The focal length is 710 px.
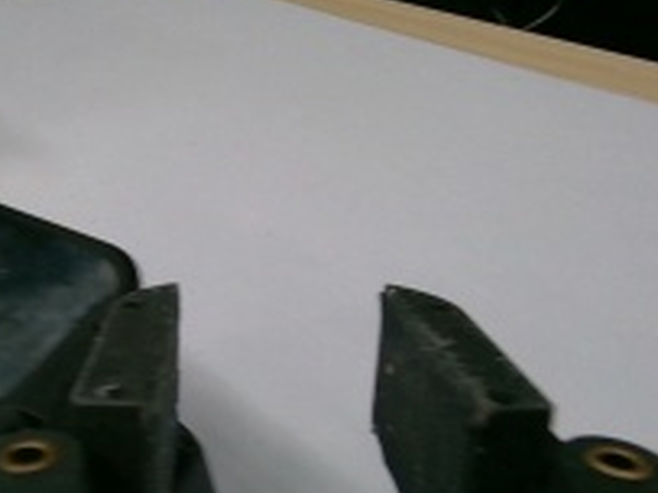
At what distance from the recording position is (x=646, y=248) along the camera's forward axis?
30.1cm

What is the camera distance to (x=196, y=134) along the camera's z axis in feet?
1.222

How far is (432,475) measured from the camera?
8.3cm

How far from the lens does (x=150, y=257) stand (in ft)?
0.952

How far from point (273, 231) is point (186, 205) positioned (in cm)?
4.6

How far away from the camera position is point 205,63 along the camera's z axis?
442 mm

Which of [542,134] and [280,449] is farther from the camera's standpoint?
[542,134]

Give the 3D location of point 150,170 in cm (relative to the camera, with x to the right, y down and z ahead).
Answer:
(-8.9, -3.8, 34.3)

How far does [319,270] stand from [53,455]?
22.2cm

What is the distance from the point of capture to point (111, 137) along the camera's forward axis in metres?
0.368

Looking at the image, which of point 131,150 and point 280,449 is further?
point 131,150

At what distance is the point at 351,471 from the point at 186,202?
0.158 meters

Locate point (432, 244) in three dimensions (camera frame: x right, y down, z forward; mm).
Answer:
(41, 0, 301)

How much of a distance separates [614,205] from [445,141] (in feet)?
0.274

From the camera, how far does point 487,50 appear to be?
490mm

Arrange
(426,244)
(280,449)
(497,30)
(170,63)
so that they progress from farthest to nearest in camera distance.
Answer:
(497,30) → (170,63) → (426,244) → (280,449)

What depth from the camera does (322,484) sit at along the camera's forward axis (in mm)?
210

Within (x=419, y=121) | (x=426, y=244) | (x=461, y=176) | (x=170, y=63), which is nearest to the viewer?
(x=426, y=244)

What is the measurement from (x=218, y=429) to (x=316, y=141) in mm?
184

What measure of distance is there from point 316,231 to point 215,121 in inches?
4.45

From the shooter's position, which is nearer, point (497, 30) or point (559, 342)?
point (559, 342)

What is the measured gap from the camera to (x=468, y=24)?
0.524 metres

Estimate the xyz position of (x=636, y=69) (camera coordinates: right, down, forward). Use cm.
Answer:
(18.6, -10.8, 47.7)
